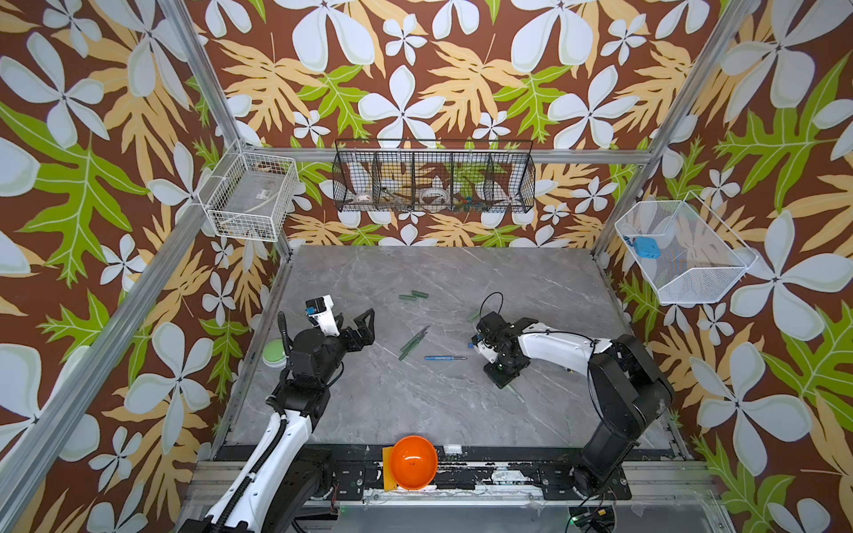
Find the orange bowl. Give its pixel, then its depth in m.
(414, 462), 0.781 m
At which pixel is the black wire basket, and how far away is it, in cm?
(377, 178), 98.7 cm
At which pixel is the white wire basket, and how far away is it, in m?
(249, 196), 0.871 m
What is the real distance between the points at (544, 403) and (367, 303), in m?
0.610
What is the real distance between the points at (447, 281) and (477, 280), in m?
0.106
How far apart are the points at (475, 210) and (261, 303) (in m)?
0.773
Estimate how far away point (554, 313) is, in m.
1.061
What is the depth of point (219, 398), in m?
0.876
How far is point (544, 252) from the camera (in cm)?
124.3
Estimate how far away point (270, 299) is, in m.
1.151
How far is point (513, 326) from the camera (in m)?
0.699
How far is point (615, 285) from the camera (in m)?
1.171
